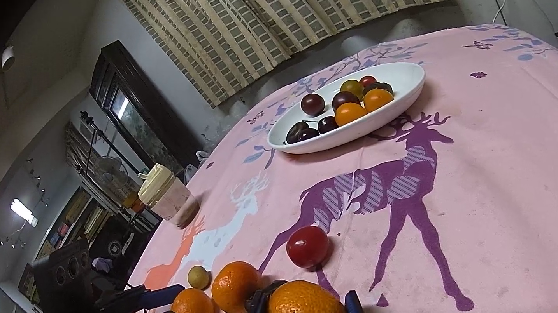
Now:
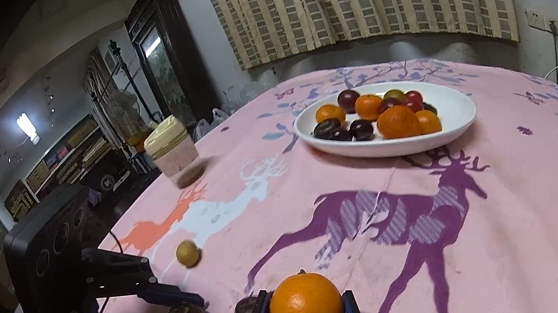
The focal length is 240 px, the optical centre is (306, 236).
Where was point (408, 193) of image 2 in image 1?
[379, 163]
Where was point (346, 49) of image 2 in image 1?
[302, 60]
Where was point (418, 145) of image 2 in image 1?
[378, 120]
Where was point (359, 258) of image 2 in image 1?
[348, 232]
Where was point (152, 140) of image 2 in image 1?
[145, 190]
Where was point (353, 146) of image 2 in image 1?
[320, 140]
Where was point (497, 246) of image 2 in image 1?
[474, 180]
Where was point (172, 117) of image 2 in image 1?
[157, 165]
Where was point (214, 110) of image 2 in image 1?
[198, 153]
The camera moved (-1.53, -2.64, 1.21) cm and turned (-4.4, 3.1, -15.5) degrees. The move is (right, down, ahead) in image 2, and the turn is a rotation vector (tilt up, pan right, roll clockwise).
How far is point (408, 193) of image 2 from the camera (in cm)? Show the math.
In image 1: (379, 163)
Lens distortion: too large to triangulate
Depth by eye ≈ 19.8 cm
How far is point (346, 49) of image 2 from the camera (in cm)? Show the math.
In image 1: (302, 60)
Lens distortion: too large to triangulate
Depth by eye ≈ 87.0 cm
